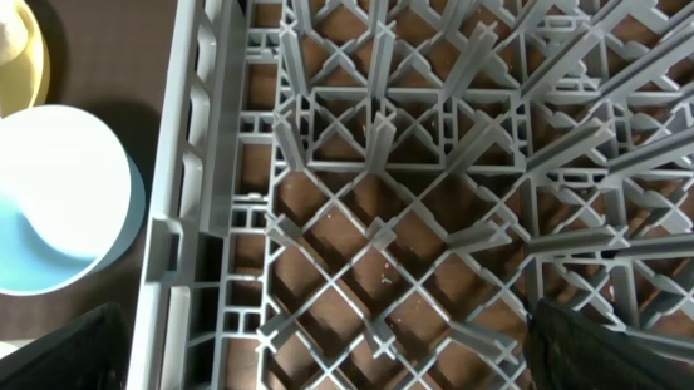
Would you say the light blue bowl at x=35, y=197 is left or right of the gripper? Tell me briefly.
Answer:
Left, no doubt.
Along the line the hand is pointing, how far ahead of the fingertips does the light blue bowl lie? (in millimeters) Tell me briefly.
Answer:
Around 189 mm to go.
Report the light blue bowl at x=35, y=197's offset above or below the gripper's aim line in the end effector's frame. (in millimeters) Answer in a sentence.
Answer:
Move the gripper 56 mm down.
